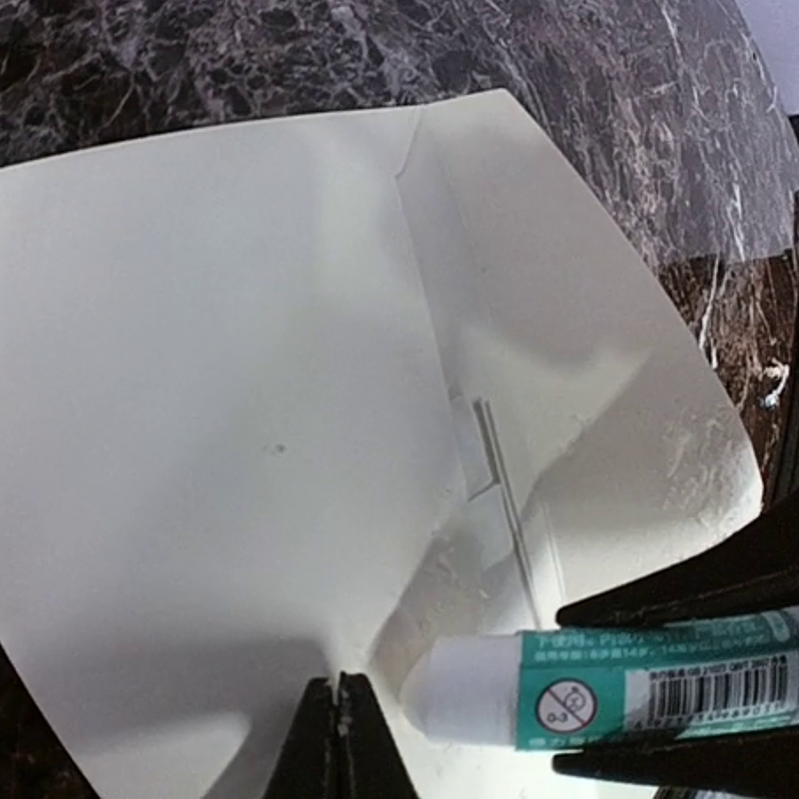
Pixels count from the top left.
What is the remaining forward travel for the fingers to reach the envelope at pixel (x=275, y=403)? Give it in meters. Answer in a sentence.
The approach depth from the fingertips to the envelope at pixel (x=275, y=403) is about 0.02 meters.
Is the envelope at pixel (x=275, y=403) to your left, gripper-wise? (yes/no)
yes
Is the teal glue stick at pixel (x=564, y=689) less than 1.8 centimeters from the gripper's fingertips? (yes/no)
no
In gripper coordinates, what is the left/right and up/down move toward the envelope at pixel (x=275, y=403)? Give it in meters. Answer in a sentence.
The in-plane displacement from the gripper axis to the envelope at pixel (x=275, y=403) amounts to 0.01 meters to the left and 0.04 meters up.
